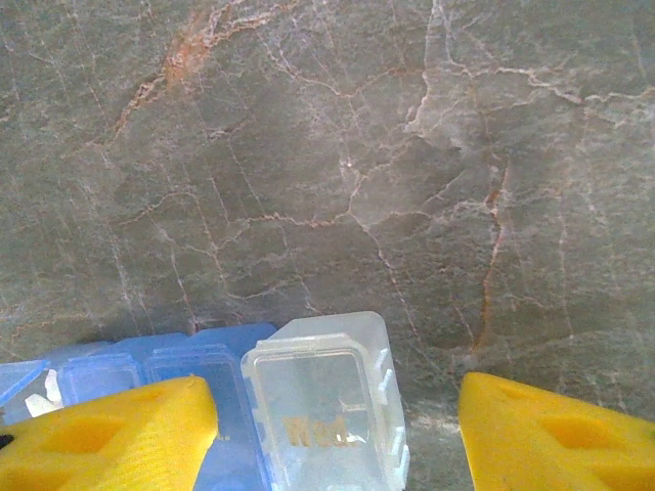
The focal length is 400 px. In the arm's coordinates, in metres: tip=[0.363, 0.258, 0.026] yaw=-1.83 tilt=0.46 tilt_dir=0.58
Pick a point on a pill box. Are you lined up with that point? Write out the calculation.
Pill box: at (316, 399)
Going straight down, the gripper lands at: (333, 392)
Gap right in the picture ≈ 0.001 m
Gap up in the picture ≈ 0.007 m
Picture right, in the arm's axes = (cos(yaw), sin(yaw)) = (cos(-1.83), sin(-1.83)) = (-0.256, -0.967)
Picture up, in the arm's axes = (-sin(yaw), cos(yaw)) = (0.967, -0.256)
Move = gap right × picture right + gap up × picture up = 0.001 × (-0.256, -0.967) + 0.007 × (0.967, -0.256) = (0.007, -0.003) m
Target = tip + move = (0.363, 0.258) + (0.007, -0.003) = (0.370, 0.255) m
Distance to move = √(0.007² + (-0.003)²) = 0.008 m
Lined up (within 0.02 m)? 0.008 < 0.02, so yes
